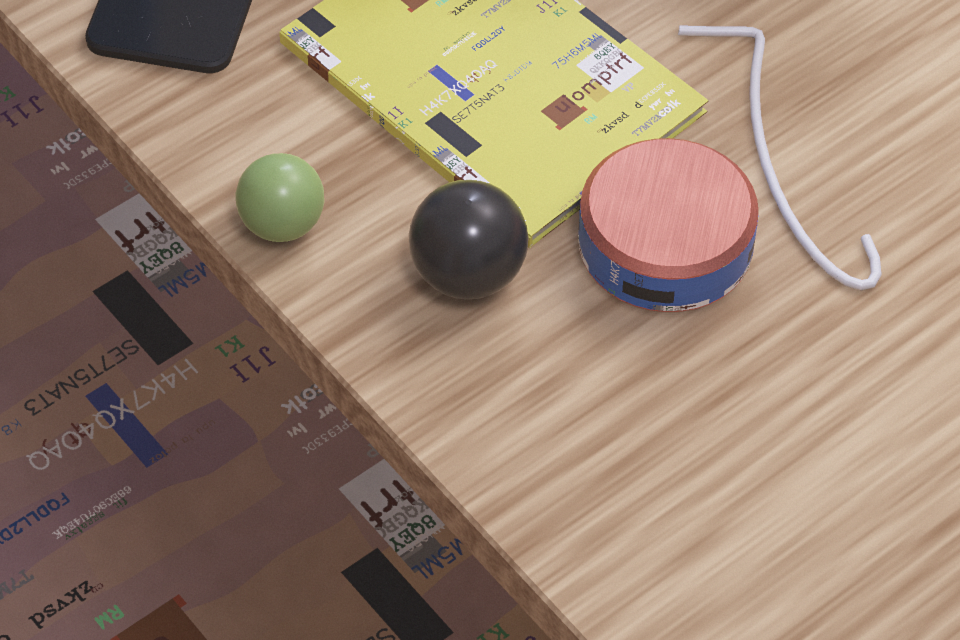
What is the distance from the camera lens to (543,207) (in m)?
1.289

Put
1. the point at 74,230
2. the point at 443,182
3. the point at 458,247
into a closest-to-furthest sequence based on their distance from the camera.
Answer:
the point at 458,247 < the point at 443,182 < the point at 74,230

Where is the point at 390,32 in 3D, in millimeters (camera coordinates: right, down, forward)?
(-46, -147, 1355)

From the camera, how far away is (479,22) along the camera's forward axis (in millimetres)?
1359

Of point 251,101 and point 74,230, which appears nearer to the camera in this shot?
point 251,101

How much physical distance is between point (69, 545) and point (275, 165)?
0.843 m

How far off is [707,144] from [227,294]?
913 mm

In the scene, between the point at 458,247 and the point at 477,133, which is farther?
the point at 477,133

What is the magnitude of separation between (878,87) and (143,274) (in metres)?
0.972

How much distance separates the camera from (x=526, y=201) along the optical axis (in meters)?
1.291

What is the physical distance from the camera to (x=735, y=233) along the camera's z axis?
124.7 cm

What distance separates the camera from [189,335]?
2152mm

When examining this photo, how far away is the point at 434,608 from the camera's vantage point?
2006 mm

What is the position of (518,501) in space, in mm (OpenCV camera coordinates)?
(17, 82, 1201)

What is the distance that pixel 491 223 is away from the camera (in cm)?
122.7

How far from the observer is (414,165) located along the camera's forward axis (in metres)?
1.315

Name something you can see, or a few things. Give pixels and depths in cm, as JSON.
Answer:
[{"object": "ball", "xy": [279, 197], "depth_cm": 125.4}]

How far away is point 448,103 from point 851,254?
21.5cm
